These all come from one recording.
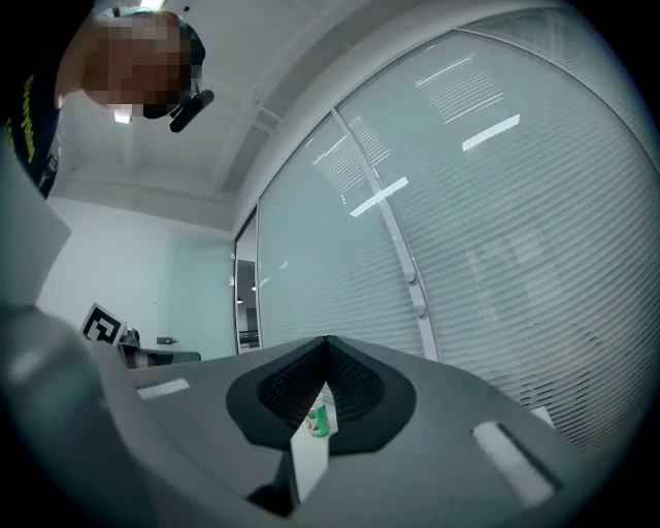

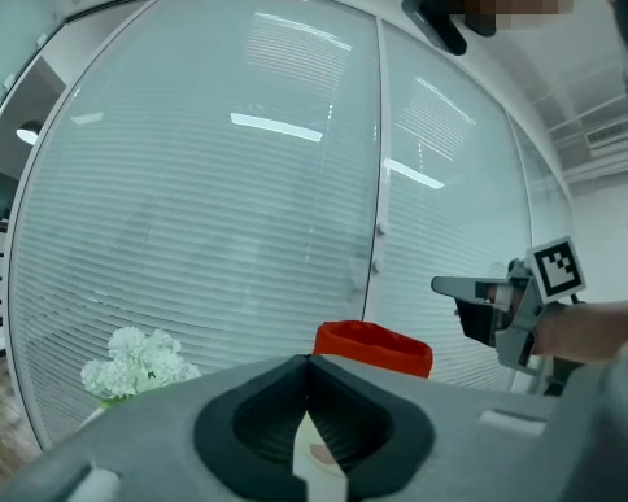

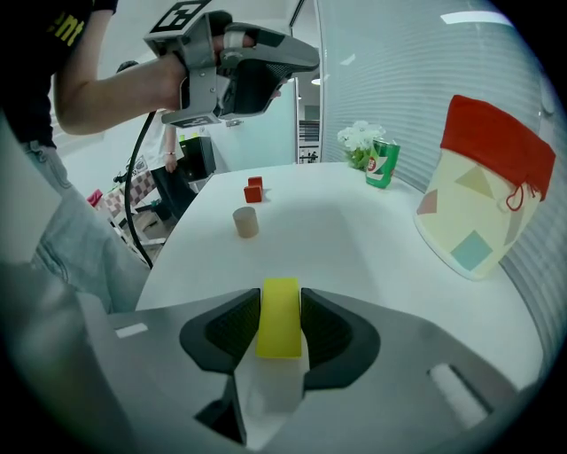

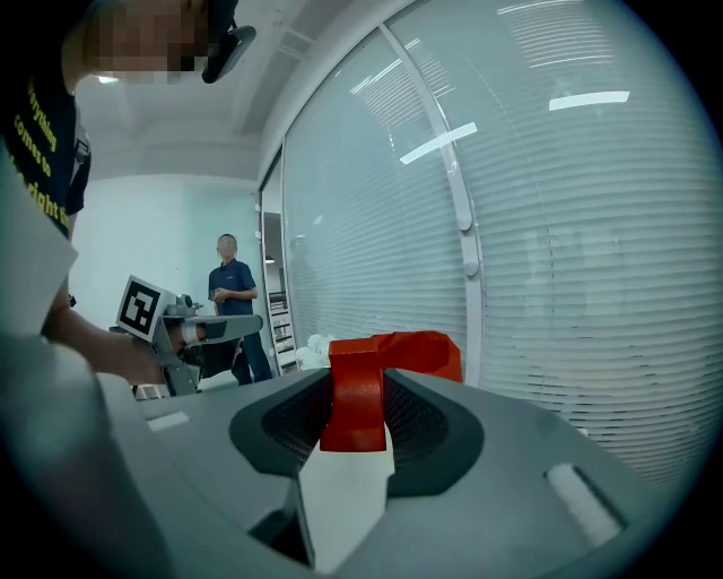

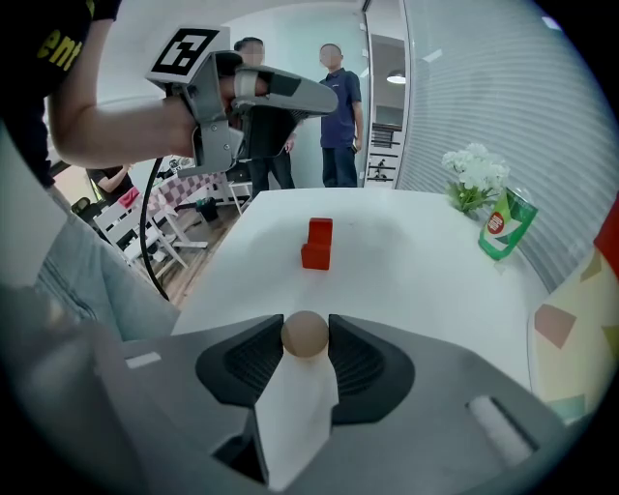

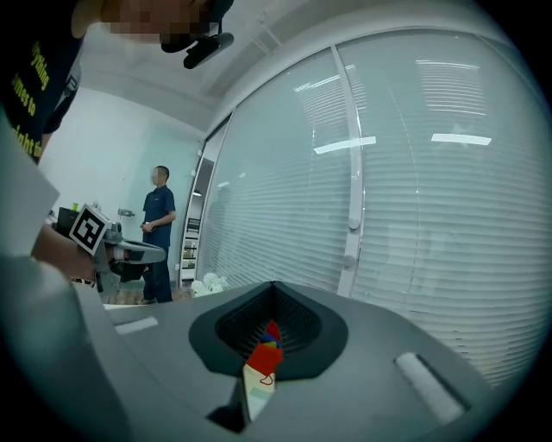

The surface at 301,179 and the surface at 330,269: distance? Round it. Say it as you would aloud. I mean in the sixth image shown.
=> Thirty-two centimetres
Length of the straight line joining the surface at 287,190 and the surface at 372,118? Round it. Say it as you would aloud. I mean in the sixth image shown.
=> Forty centimetres
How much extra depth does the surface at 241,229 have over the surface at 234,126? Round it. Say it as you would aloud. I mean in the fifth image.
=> Twelve centimetres
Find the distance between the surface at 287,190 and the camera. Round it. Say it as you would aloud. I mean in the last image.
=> Fifty centimetres
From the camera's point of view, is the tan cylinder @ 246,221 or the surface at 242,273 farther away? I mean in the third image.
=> The tan cylinder @ 246,221
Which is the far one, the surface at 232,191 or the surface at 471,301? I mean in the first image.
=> The surface at 232,191
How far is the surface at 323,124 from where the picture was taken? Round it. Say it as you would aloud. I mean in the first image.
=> Eighty-nine centimetres
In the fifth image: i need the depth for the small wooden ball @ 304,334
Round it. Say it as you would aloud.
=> Ten centimetres
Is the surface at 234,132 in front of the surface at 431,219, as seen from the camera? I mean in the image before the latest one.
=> Yes
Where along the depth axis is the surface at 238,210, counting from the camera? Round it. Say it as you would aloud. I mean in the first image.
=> Two hundred seven centimetres
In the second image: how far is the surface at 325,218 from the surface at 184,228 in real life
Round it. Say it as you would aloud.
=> Thirty-two centimetres
